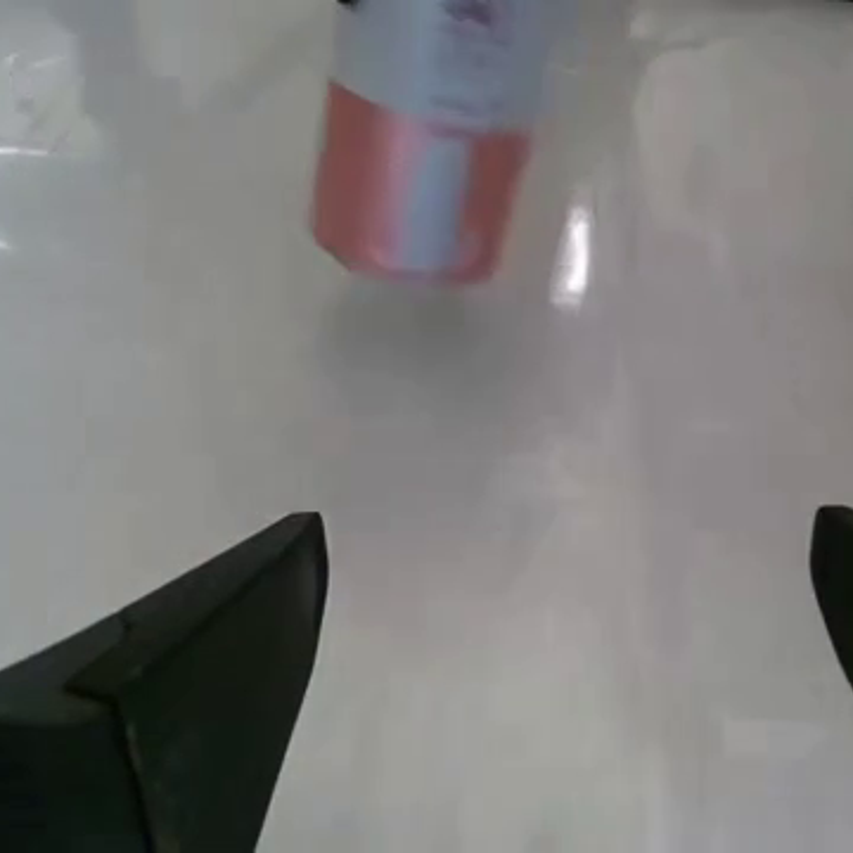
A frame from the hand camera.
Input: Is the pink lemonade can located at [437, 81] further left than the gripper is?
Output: yes
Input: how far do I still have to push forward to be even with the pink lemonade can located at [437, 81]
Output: 0.138 meters
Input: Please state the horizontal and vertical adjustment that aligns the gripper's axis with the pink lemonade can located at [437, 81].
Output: left: 0.028 meters / up: 0.071 meters
